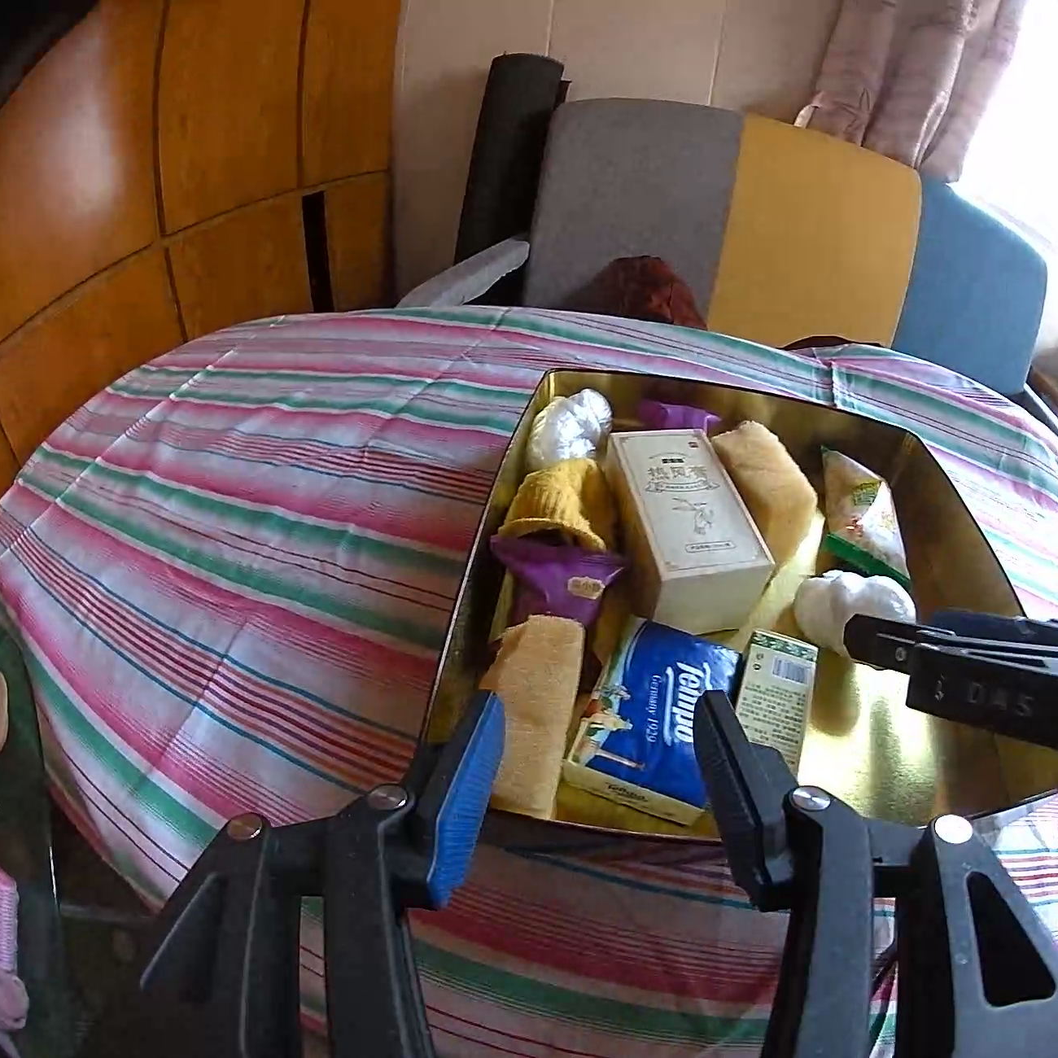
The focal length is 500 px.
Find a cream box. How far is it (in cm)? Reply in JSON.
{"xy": [685, 529], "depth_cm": 21.0}
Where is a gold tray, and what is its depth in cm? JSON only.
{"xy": [893, 732], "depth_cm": 20.6}
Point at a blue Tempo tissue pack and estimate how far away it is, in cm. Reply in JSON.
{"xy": [657, 724], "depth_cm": 17.2}
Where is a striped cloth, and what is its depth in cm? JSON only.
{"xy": [242, 529], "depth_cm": 26.0}
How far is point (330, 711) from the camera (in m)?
0.19
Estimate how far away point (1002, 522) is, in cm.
35.2
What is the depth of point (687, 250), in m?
0.80
